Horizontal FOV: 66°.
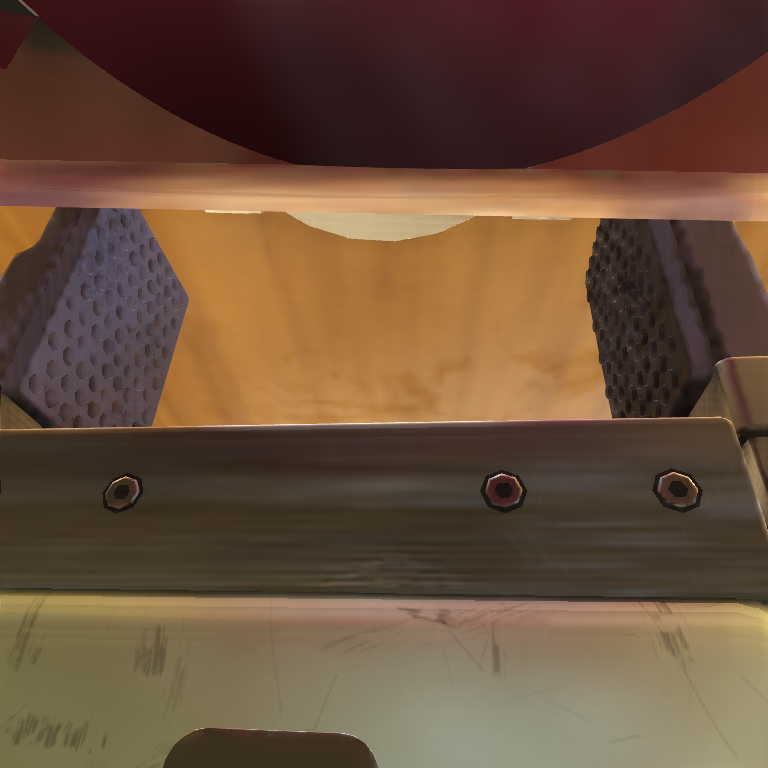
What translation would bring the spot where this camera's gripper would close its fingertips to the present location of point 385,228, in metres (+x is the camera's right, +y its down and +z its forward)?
(0.003, -0.012, 0.046)

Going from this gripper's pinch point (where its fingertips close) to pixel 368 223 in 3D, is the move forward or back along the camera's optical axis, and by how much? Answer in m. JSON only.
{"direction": "forward", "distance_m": 0.045}

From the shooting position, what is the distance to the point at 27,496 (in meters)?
0.07

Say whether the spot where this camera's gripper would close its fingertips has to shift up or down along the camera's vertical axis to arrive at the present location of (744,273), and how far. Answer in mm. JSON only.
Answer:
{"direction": "down", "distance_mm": 17}

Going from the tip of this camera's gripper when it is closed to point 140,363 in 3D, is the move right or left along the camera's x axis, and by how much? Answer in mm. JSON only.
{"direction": "left", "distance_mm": 47}

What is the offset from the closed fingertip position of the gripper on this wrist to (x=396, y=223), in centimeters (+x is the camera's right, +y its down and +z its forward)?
(0.7, -1.3, 4.4)

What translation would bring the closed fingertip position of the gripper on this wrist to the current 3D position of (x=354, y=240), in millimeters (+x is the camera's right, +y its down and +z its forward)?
(-9, -27, 119)

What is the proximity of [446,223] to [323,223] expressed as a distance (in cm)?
3.6

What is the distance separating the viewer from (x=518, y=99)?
4.2 centimetres

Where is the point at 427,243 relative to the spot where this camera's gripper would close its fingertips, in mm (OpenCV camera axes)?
(21, -25, 119)

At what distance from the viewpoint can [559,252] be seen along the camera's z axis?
0.25 m

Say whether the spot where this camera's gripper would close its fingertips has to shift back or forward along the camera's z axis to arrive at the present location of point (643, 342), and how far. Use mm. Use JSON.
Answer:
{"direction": "back", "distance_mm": 32}

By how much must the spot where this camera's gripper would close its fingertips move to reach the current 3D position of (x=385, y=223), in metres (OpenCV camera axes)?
(0.003, -0.013, 0.044)

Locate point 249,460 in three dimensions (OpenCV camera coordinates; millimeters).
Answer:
(-16, 9, 69)

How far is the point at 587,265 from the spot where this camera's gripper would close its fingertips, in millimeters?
155

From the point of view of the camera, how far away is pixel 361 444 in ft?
0.23

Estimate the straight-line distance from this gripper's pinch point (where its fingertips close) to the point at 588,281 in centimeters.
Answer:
5.0

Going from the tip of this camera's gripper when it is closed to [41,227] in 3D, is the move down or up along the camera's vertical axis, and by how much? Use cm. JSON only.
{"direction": "up", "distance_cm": 3.2}
